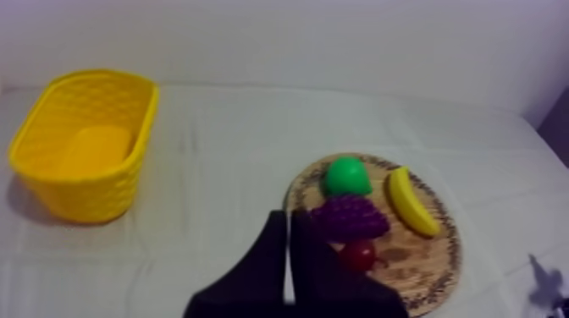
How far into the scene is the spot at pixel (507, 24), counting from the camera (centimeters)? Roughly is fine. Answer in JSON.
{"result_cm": 76}
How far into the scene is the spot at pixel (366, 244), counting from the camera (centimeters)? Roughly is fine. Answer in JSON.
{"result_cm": 44}
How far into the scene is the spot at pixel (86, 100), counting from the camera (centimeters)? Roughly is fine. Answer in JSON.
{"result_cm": 48}
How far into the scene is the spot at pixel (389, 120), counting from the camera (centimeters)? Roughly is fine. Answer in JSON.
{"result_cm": 78}
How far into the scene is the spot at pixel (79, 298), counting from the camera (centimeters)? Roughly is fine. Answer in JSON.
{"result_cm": 33}
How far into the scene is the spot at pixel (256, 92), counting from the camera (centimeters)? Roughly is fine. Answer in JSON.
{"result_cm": 72}
